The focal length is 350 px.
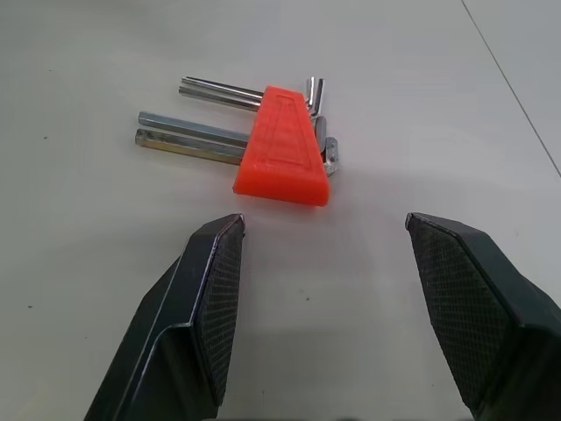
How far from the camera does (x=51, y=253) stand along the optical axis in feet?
0.29

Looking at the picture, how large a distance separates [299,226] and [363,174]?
1.36 inches

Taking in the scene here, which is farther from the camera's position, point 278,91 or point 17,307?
point 278,91

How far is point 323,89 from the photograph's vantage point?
14.3 cm

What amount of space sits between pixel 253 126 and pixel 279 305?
2.35 inches

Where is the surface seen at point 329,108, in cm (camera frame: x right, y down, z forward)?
(2.1, -4.1, 13.9)

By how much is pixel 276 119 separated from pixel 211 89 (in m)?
0.03

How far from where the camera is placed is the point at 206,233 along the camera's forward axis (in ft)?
0.26

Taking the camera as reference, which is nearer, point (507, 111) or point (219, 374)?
point (219, 374)

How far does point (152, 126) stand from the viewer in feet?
0.37

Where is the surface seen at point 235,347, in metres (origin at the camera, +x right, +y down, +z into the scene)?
(-0.010, 0.035, 0.087)

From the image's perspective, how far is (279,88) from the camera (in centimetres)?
13.2

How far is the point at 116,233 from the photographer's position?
0.309 ft

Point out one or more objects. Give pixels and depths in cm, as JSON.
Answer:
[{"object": "holder", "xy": [284, 146], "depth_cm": 11.4}]

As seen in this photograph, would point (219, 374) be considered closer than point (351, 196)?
Yes

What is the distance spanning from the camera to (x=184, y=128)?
0.11 m

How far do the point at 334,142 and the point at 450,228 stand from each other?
60mm

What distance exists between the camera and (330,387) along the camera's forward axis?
88 millimetres
